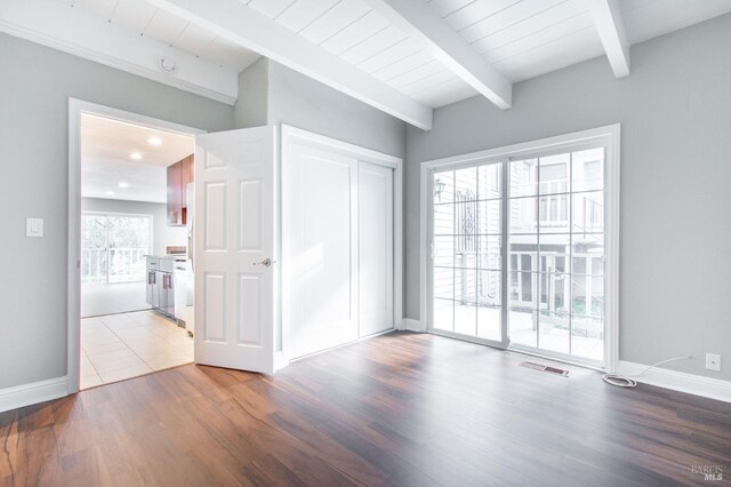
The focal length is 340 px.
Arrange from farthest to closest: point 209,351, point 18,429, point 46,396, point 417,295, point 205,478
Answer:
point 417,295, point 209,351, point 46,396, point 18,429, point 205,478

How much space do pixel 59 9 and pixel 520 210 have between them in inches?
161

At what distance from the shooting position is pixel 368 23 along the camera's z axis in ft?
8.20

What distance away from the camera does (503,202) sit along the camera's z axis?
359cm

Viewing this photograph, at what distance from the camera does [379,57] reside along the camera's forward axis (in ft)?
9.71

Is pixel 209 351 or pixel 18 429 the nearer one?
pixel 18 429

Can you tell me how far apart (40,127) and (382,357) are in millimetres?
3254

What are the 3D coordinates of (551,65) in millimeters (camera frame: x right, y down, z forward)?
(1684, -1612, 3098)

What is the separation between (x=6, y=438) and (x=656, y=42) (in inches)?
202

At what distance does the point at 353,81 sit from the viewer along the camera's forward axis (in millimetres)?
3107

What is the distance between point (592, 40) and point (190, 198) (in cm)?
453

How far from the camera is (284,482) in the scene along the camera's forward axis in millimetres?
1604

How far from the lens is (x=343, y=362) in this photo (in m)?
3.19

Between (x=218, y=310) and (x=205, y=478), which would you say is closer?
(x=205, y=478)

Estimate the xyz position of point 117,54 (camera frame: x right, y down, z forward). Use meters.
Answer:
(-1.90, -1.45, 2.62)

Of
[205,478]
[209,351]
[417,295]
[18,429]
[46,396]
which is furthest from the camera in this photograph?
[417,295]

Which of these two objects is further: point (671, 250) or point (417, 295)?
point (417, 295)

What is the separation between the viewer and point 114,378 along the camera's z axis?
2816 millimetres

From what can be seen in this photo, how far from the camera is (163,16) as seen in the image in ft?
8.20

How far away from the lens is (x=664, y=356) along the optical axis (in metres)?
2.64

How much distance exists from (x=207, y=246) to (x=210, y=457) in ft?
5.97

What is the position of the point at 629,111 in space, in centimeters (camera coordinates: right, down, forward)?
(215, -107, 278)

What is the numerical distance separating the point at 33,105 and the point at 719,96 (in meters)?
4.82
